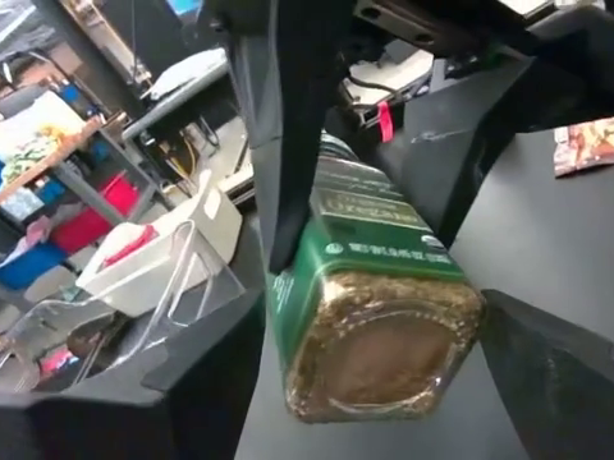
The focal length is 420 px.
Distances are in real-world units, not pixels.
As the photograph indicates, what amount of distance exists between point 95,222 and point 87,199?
0.27 metres

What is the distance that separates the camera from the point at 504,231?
0.30m

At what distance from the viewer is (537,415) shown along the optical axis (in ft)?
0.25

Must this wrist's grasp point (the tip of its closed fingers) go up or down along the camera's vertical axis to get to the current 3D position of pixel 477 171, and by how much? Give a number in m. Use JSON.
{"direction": "up", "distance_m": 0.038}

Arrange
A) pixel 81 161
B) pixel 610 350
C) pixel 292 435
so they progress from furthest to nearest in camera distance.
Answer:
pixel 81 161 > pixel 292 435 > pixel 610 350

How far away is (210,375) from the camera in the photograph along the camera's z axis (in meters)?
0.07

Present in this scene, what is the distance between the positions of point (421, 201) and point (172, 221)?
510mm

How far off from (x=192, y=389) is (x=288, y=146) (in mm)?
61

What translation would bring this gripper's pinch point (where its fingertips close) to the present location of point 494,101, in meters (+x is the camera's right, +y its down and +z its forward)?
(0.039, -0.059, 0.013)

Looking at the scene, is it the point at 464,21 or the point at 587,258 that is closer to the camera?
the point at 464,21

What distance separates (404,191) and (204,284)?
0.42 m

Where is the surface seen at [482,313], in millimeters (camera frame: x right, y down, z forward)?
(40, 19, 92)

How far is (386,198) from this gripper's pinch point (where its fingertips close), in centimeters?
3.5

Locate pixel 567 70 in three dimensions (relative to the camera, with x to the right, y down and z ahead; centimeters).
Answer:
(8.2, -5.0, 12.4)

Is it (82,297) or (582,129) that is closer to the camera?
(582,129)

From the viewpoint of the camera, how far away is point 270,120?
0.11 meters

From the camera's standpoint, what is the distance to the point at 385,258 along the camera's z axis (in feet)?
0.31

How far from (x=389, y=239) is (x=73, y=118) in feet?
11.28

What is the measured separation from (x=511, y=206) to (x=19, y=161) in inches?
126.24

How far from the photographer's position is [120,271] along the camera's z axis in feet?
1.68

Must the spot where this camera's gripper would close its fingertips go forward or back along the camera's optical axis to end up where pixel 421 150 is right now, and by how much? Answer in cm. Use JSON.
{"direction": "forward", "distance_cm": 3.5}

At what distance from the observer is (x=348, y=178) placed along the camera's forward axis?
133 mm

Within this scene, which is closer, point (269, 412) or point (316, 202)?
point (316, 202)

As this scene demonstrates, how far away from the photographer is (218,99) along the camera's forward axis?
942mm

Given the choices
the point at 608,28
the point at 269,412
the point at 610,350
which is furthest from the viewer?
the point at 269,412

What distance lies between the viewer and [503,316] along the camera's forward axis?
8.9 cm

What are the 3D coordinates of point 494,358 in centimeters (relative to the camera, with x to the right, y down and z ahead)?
(4.4, 3.0, 9.4)
